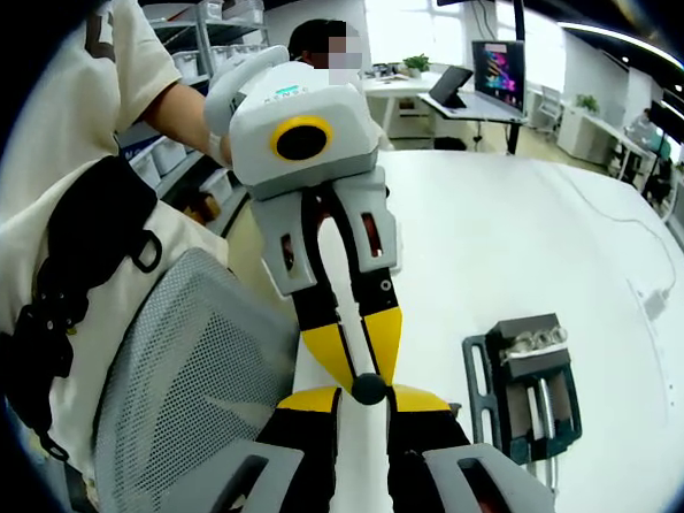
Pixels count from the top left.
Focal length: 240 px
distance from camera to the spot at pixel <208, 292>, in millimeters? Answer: Roughly 212 mm.
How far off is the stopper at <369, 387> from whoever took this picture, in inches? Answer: 4.4 in or so.
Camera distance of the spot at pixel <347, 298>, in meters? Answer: 0.302 m from the camera.
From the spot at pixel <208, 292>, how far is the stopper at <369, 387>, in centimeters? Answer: Around 17.8 cm.
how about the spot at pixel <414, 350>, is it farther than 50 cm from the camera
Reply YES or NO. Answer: NO
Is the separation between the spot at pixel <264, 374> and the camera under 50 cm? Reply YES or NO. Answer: YES
